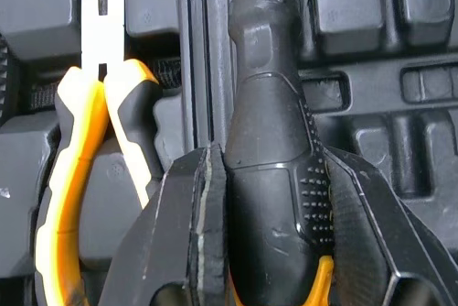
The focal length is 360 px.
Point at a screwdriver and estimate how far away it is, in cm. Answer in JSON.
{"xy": [268, 94], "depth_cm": 9.1}
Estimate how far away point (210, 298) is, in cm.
5.7
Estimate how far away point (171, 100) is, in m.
0.120
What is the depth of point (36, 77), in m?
0.151
